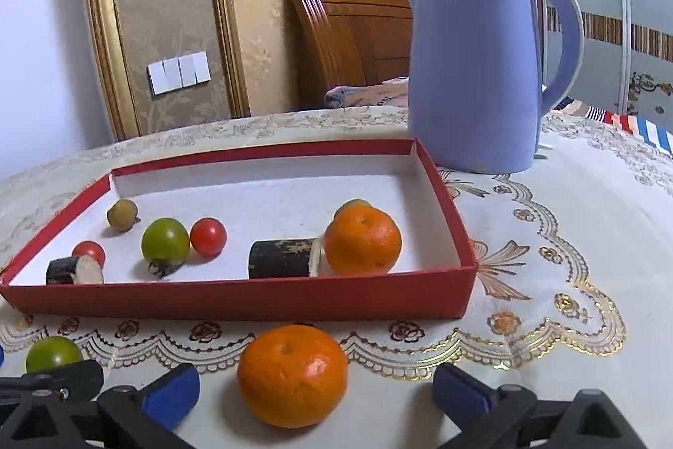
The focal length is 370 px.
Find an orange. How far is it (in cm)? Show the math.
Pixel: (292, 371)
Endpoints: (237, 376), (346, 376)
Apparent size = 346 - 237 = 109 px
Real size ~ 4.3 cm
Distance = focal length * real size / apparent size = 370 * 4.3 / 109 = 14.6 cm
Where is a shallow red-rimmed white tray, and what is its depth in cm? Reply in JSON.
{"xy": [286, 191], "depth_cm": 31.7}
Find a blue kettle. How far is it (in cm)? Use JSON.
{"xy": [480, 101], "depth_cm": 30.2}
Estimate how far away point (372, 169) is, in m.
0.325
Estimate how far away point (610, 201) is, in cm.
27.3
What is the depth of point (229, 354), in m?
0.182
